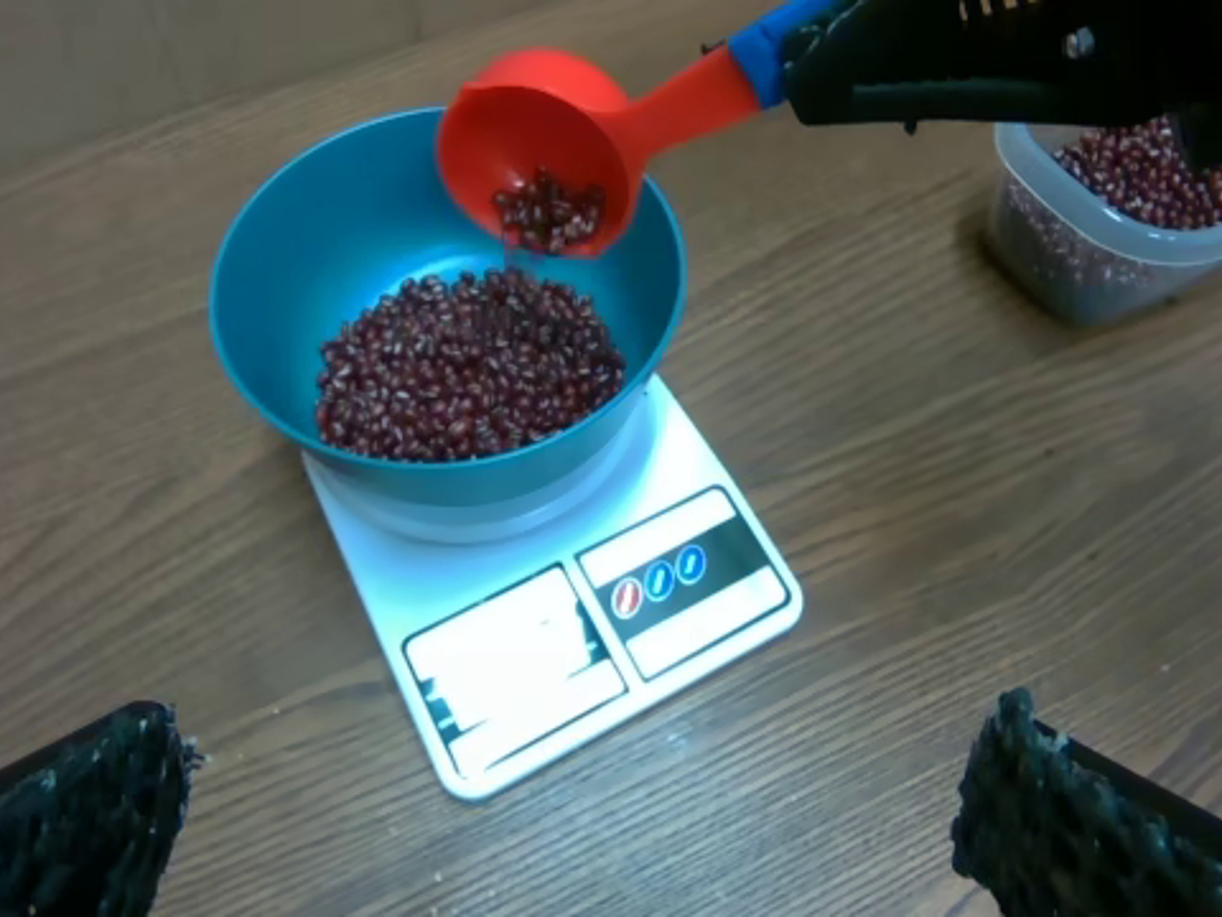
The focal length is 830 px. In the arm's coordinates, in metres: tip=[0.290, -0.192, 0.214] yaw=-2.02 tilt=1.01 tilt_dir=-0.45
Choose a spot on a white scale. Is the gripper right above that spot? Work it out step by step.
White scale: pixel (586, 627)
Spot straight below the gripper: (582, 899)
Offset right in the picture ~ 0.000 m
Offset up in the picture ~ 0.089 m
Picture right, in the arm's axes = (cos(yaw), sin(yaw)) = (cos(-2.02), sin(-2.02)) = (-0.434, -0.901)
Picture up, in the arm's axes = (-sin(yaw), cos(yaw)) = (0.901, -0.434)
Move = offset right * picture right + offset up * picture up = 0.000 * (-0.434, -0.901) + 0.089 * (0.901, -0.434) = (0.080, -0.039) m
Goal = tip + move = (0.290, -0.192) + (0.080, -0.039) = (0.370, -0.231) m
Distance to move = sqrt(0.080**2 + (-0.039)**2) = 0.089 m
Lined up (within 0.02 m)? 0.089 >= 0.02, so no
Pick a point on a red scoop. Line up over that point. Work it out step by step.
Red scoop: pixel (538, 154)
Spot straight below the gripper: (582, 899)
Offset right in the picture ~ -0.016 m
Offset up in the picture ~ 0.194 m
Picture right, in the arm's axes = (cos(yaw), sin(yaw)) = (cos(-2.02), sin(-2.02)) = (-0.434, -0.901)
Picture up, in the arm's axes = (-sin(yaw), cos(yaw)) = (0.901, -0.434)
Move = offset right * picture right + offset up * picture up = -0.016 * (-0.434, -0.901) + 0.194 * (0.901, -0.434) = (0.182, -0.070) m
Goal = tip + move = (0.290, -0.192) + (0.182, -0.070) = (0.472, -0.262) m
Distance to move = sqrt(0.182**2 + (-0.070)**2) = 0.195 m
Lined up before moving (within 0.02 m)? 0.195 >= 0.02, so no
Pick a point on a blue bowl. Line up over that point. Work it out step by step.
Blue bowl: pixel (255, 281)
Spot straight below the gripper: (582, 899)
Offset right in the picture ~ -0.125 m
Offset up in the picture ~ 0.197 m
Picture right, in the arm's axes = (cos(yaw), sin(yaw)) = (cos(-2.02), sin(-2.02)) = (-0.434, -0.901)
Picture up, in the arm's axes = (-sin(yaw), cos(yaw)) = (0.901, -0.434)
Move = offset right * picture right + offset up * picture up = -0.125 * (-0.434, -0.901) + 0.197 * (0.901, -0.434) = (0.232, 0.027) m
Goal = tip + move = (0.290, -0.192) + (0.232, 0.027) = (0.522, -0.165) m
Distance to move = sqrt(0.232**2 + 0.027**2) = 0.234 m
Lined up before moving (within 0.02 m)? 0.234 >= 0.02, so no
